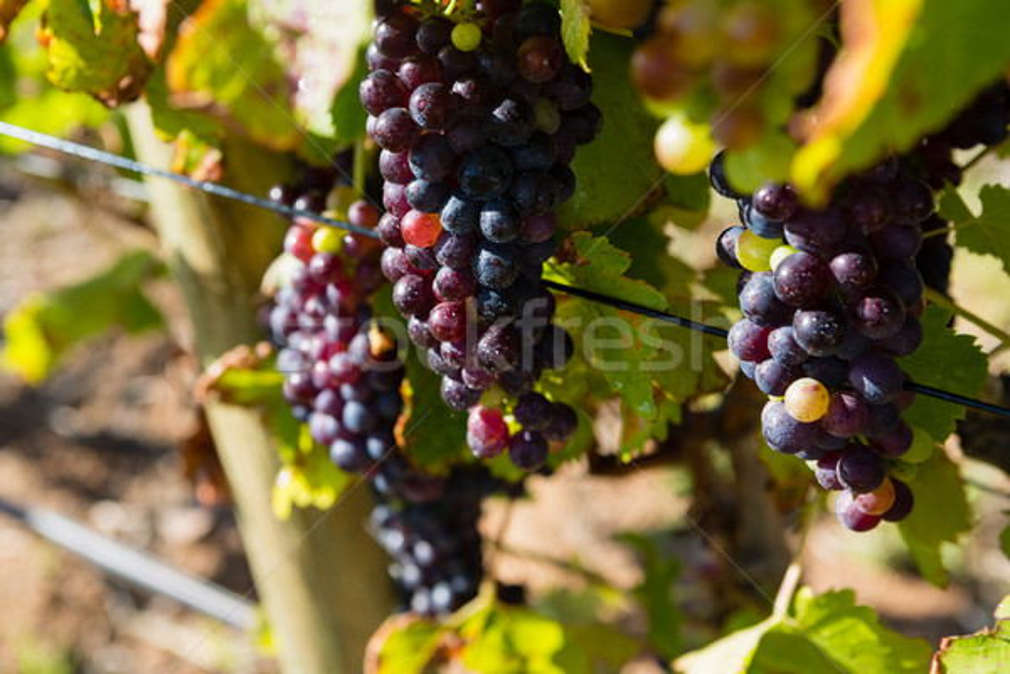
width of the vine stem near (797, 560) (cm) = 0.3
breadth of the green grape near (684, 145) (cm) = 1.5
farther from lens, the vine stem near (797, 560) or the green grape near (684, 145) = vine stem
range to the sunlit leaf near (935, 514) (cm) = 50.1
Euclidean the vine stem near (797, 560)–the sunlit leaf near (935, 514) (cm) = 5.3
